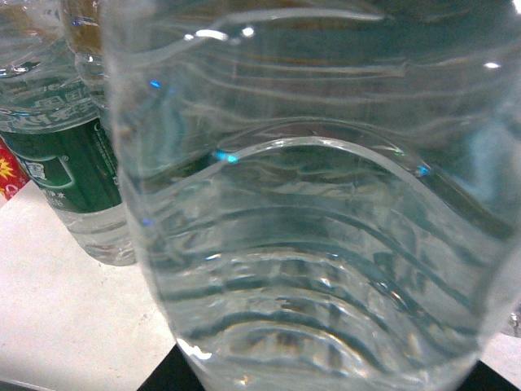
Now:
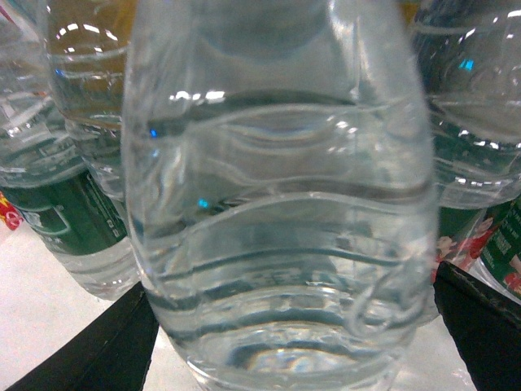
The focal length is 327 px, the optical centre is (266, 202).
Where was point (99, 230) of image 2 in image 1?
[104, 186]
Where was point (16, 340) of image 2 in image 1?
[15, 299]
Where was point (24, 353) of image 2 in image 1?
[23, 312]
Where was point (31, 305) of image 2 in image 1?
[30, 266]
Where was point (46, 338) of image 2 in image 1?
[46, 299]
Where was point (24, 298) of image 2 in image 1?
[23, 259]
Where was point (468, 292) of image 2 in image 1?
on the gripper
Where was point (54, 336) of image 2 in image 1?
[53, 297]
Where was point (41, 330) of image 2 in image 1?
[41, 291]
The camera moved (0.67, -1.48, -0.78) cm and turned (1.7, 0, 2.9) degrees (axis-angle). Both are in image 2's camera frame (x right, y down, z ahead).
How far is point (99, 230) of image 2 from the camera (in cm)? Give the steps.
Match in image 1: (104, 186)
Lens distortion: small
With the camera's turn undone = (104, 186) rotated by (-1.7, 0, -2.9) degrees = (104, 204)
Shift in y = 204 - 230 = -26 px
Pixels from centre = 204 - 202 = 2 px
Depth = (focal length · move down - pixels from centre · move ahead) / shift = (327 · (-1.48) - 2 · (-0.78)) / (-26) = (-483.96 - (-1.56)) / (-26) = -482.4 / (-26) = 18.6 cm
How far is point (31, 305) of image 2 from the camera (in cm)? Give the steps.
Match in image 1: (30, 266)
Lens distortion: small
With the camera's turn undone = (30, 266) rotated by (-1.7, 0, -2.9) degrees = (32, 288)
Shift in y = 288 - 305 = -17 px
Pixels from centre = 288 - 202 = 86 px
Depth = (focal length · move down - pixels from centre · move ahead) / shift = (327 · (-1.48) - 86 · (-0.78)) / (-17) = (-483.96 - (-67.08)) / (-17) = -416.88 / (-17) = 24.5 cm
